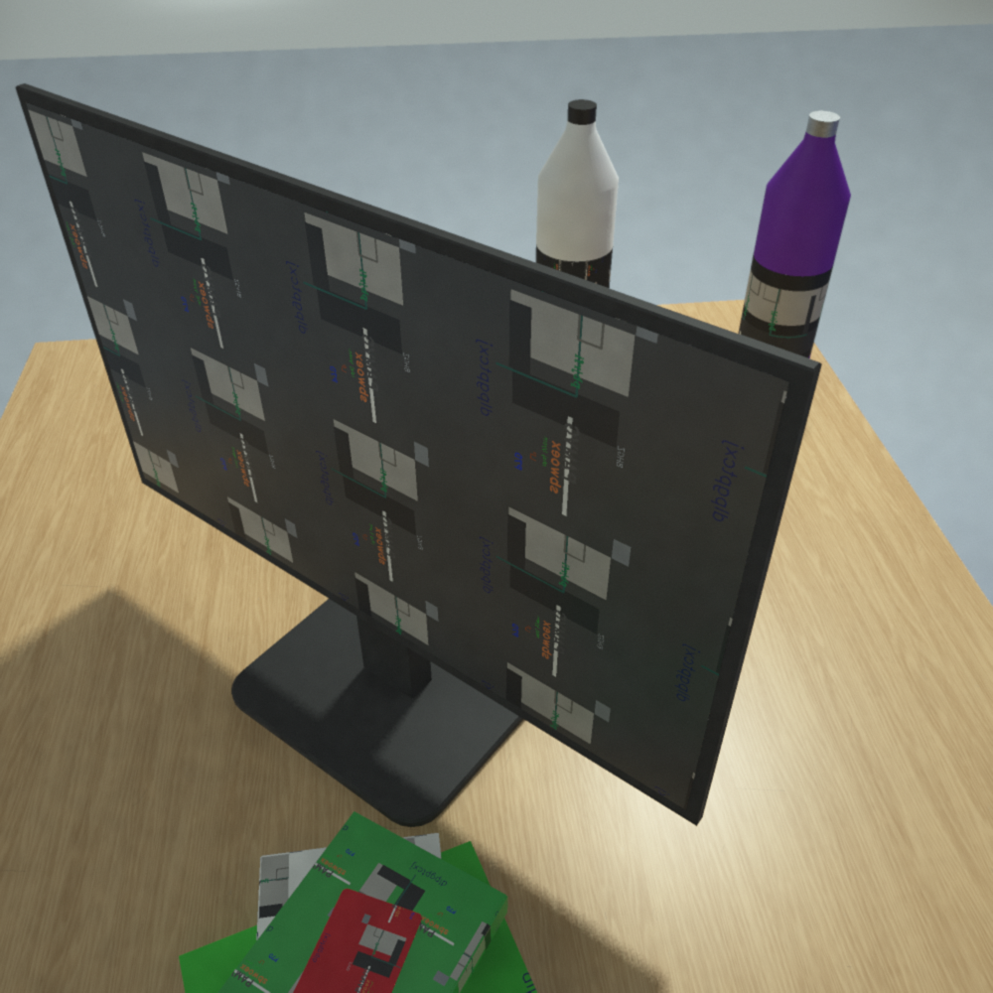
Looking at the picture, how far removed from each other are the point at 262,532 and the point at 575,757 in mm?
311

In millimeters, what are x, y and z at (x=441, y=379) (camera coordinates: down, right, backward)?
(-65, -31, -539)

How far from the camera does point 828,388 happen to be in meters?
1.155

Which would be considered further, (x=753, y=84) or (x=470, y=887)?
(x=753, y=84)

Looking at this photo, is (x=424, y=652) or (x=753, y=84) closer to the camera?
(x=424, y=652)

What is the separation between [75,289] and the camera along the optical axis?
3021 millimetres

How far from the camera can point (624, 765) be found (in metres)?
0.637

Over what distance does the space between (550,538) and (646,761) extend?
171 mm

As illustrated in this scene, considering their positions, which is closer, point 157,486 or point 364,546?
point 364,546

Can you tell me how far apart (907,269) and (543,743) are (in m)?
2.824

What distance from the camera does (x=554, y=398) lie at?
492mm

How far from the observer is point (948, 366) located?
105.85 inches

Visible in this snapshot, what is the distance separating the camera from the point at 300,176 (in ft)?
12.049

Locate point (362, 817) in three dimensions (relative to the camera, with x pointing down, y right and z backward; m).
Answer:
(0.215, -0.089, -0.643)

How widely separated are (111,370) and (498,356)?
43.4 cm

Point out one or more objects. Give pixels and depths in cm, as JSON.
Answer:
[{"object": "bottle", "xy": [797, 241], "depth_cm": 102.0}]

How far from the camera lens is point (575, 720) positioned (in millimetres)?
644

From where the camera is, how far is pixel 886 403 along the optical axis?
8.391ft
